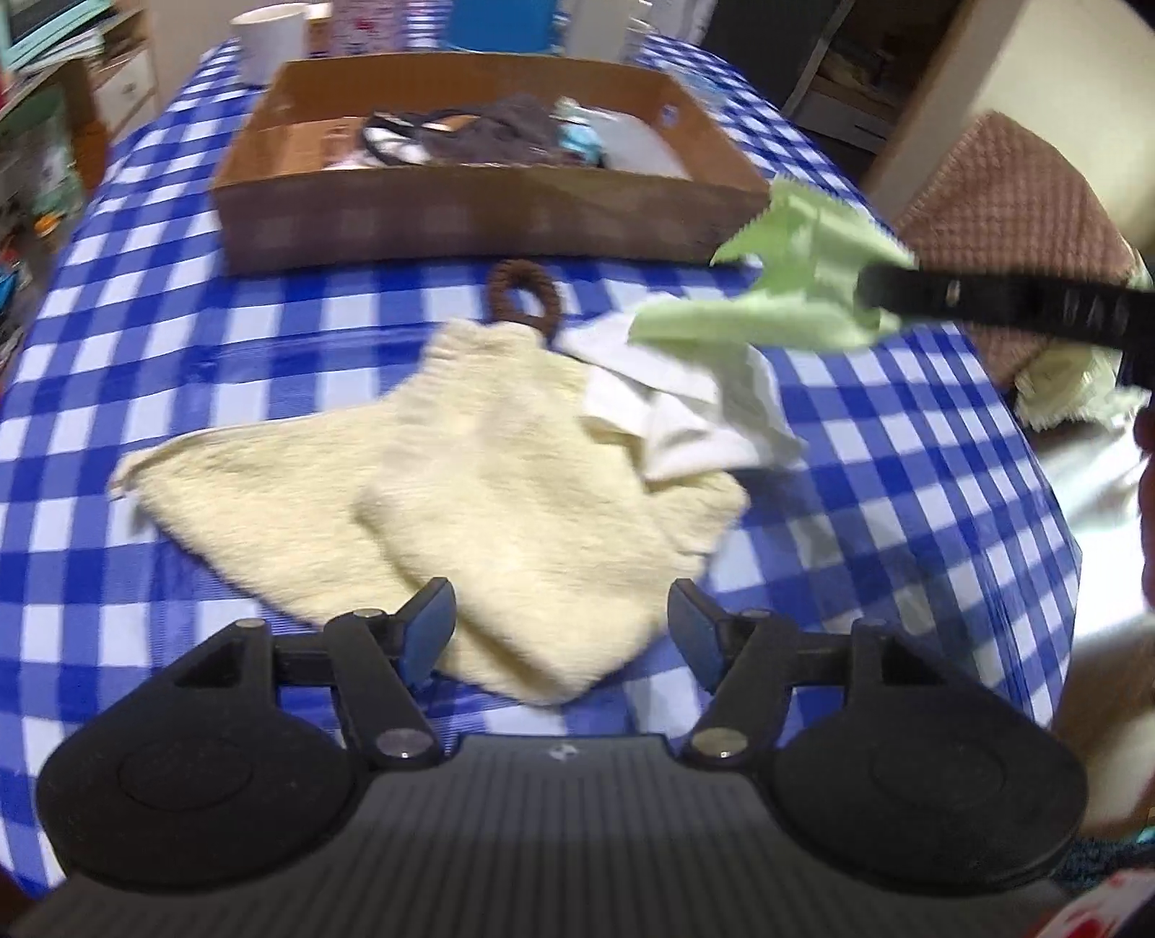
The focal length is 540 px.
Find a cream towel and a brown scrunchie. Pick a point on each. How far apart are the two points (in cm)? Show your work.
Cream towel: pixel (471, 477), depth ≈ 20.1 cm
Brown scrunchie: pixel (511, 275), depth ≈ 28.6 cm
Difference in the image plane ≈ 10.9 cm
Depth difference = 28.6 − 20.1 = 8.5 cm
Straight-line distance = √(difference in the image plane² + depth difference²) = √(10.9² + 8.5²) = 13.8 cm
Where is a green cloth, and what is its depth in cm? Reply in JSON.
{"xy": [816, 242], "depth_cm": 17.7}
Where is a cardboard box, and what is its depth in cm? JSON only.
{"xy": [286, 213], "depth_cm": 23.9}
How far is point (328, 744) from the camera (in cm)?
5.6
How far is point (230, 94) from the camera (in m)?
0.40
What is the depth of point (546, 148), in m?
0.30
